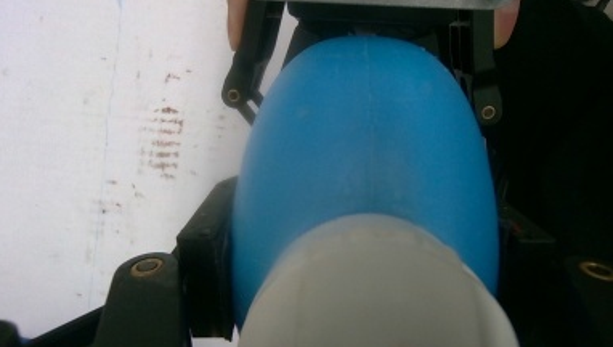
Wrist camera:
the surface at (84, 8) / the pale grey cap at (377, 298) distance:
42.4 cm
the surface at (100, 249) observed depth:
36.3 cm
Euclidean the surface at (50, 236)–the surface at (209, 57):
25.1 cm
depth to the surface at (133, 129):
35.6 cm
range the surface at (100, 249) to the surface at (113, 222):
3.2 cm
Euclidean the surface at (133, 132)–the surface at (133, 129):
0.3 cm
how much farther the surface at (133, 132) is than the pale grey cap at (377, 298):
30.6 cm
